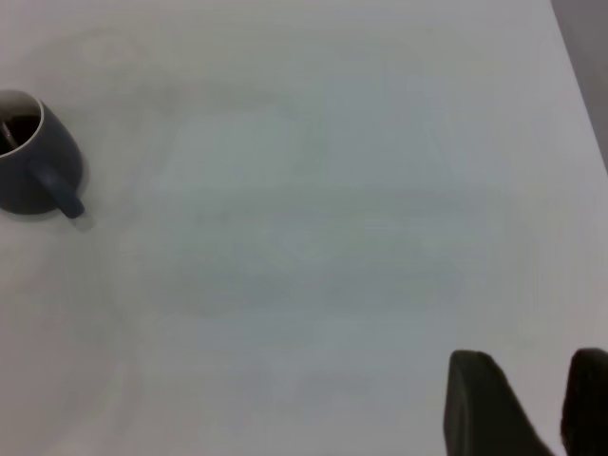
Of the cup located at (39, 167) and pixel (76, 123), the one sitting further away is pixel (76, 123).
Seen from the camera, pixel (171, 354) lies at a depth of 48.6 centimetres.
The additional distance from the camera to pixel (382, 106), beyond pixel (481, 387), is 52.1 centimetres.
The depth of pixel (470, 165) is 58.9 centimetres.
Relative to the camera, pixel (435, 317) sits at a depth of 50.7 centimetres.
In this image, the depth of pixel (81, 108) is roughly 61.6 centimetres.
